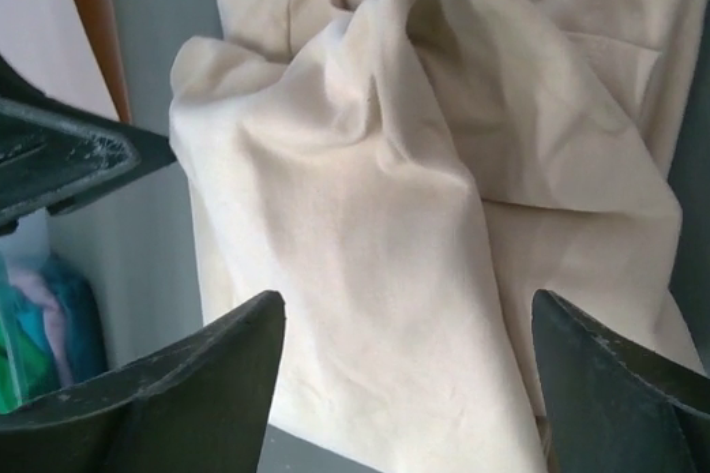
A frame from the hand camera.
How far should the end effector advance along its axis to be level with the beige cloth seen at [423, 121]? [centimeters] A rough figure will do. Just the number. 5
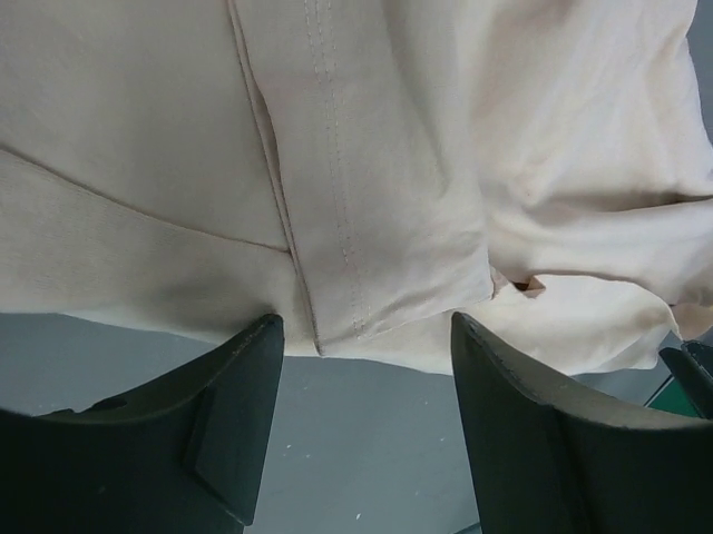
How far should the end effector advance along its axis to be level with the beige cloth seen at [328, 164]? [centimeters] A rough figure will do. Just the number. 4
